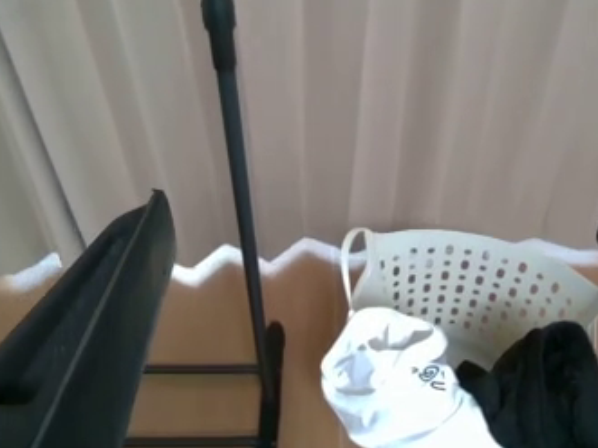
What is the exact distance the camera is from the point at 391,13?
40.92 inches

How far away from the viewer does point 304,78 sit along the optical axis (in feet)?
3.854

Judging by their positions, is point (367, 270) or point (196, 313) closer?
point (367, 270)

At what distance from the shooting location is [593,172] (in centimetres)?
128.6

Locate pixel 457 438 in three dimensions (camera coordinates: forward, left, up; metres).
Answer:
(0.801, -0.226, -0.302)

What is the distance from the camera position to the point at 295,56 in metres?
1.139

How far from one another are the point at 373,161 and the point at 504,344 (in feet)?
1.557

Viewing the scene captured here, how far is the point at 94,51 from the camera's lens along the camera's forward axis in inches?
43.77

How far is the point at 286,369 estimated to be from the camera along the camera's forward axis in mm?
1254

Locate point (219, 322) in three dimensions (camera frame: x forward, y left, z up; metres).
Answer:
(1.357, 0.177, -0.226)

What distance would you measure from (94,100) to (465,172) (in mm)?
783

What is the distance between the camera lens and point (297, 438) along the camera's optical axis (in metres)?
1.132

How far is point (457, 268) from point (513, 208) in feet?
1.095

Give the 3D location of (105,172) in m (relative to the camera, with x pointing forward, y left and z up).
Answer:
(1.288, 0.406, 0.110)

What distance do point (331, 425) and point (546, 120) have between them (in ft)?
2.517

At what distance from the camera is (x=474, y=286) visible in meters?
1.149

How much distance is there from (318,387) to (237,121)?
69.1 cm

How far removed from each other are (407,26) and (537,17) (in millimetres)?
237

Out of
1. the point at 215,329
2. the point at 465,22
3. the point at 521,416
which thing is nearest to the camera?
the point at 521,416

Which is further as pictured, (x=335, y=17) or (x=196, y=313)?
(x=196, y=313)

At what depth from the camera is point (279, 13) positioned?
42.01 inches

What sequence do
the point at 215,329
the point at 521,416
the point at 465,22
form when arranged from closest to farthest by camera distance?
the point at 521,416
the point at 465,22
the point at 215,329
